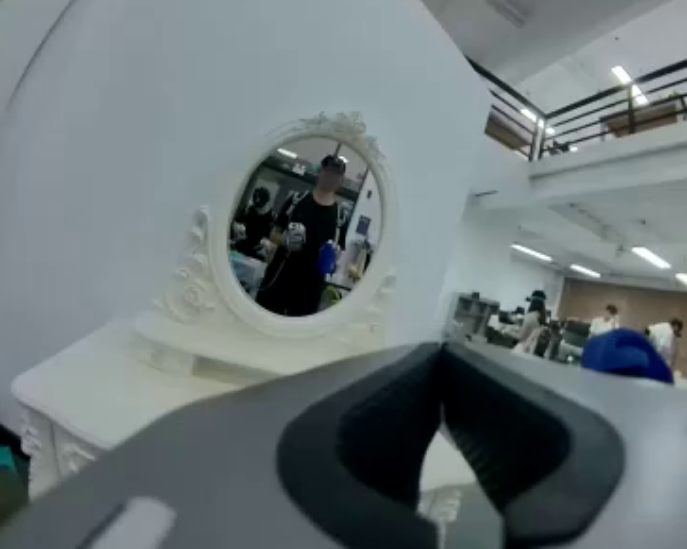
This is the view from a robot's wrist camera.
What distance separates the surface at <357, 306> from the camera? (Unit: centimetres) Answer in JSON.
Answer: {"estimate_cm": 93.3}
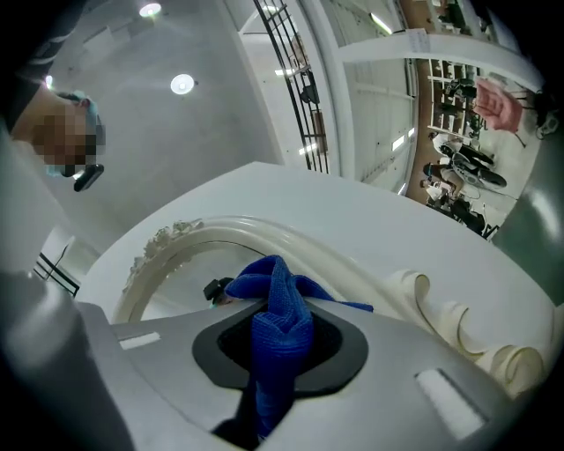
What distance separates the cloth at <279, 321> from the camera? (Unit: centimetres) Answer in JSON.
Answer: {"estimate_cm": 7.0}
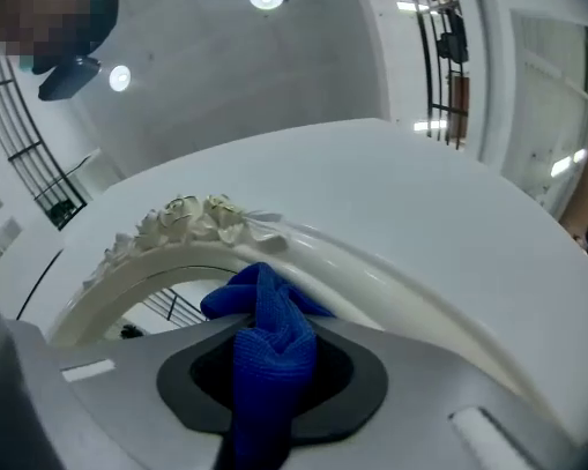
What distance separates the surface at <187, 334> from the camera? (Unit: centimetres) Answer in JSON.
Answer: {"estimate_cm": 6.4}
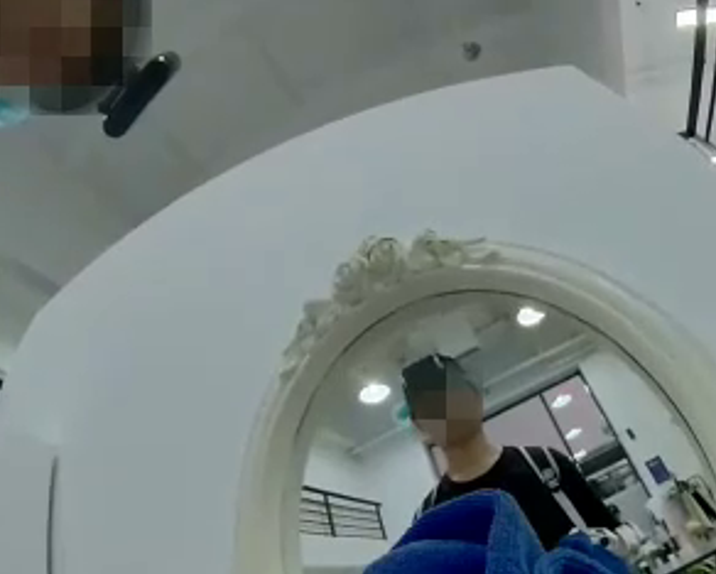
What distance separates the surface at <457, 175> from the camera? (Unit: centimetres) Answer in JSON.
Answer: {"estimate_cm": 61.5}
